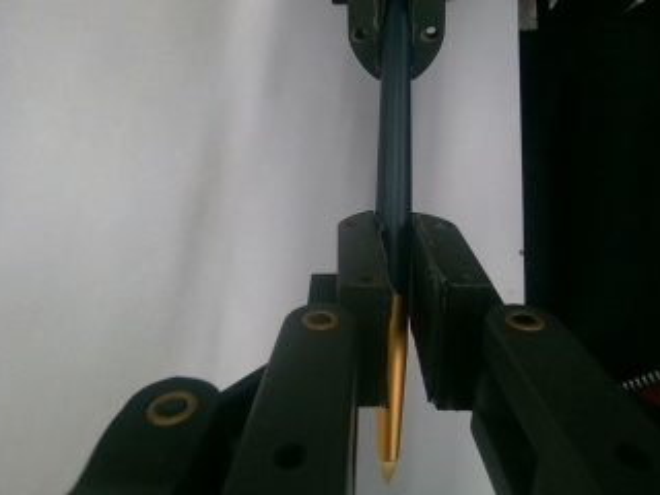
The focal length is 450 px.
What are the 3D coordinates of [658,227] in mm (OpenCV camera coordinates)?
(141, -8, 184)

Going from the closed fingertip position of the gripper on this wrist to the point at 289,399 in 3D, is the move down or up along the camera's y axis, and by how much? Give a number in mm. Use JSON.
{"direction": "down", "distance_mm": 17}

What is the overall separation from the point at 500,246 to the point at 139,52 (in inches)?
6.56

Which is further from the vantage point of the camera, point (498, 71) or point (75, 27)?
point (498, 71)

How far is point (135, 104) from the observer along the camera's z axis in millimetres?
168

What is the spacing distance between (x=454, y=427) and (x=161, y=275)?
0.408 feet

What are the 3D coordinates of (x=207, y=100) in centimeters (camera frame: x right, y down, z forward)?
(-4.7, -5.7, 17.5)

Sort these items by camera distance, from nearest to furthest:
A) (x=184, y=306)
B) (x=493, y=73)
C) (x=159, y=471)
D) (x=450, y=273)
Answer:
(x=159, y=471)
(x=450, y=273)
(x=184, y=306)
(x=493, y=73)

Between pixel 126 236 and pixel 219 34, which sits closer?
pixel 126 236

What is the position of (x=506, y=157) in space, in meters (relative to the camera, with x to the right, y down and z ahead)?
(0.082, -0.042, 0.205)

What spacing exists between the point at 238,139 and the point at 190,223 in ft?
0.125

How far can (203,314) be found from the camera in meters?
0.158

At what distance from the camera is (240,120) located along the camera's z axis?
177mm

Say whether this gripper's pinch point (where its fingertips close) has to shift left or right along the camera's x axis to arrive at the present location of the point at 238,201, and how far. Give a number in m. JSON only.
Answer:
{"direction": "left", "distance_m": 0.049}

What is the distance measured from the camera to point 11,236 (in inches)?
5.85

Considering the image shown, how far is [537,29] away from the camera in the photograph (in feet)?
0.806

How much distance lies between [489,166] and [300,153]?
8.8 centimetres

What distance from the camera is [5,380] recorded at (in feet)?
0.458

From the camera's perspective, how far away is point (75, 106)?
0.162m

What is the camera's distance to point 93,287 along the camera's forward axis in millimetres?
151

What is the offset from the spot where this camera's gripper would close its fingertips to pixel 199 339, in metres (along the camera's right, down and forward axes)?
(-0.060, 0.030, 0.045)

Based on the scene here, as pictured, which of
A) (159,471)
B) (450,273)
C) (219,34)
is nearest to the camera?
(159,471)

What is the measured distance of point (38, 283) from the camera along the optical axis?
0.148 metres

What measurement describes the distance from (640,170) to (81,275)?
229mm

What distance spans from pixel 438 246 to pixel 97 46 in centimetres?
15.6

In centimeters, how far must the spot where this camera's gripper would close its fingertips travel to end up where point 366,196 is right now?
7.6

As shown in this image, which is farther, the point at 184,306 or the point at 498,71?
the point at 498,71
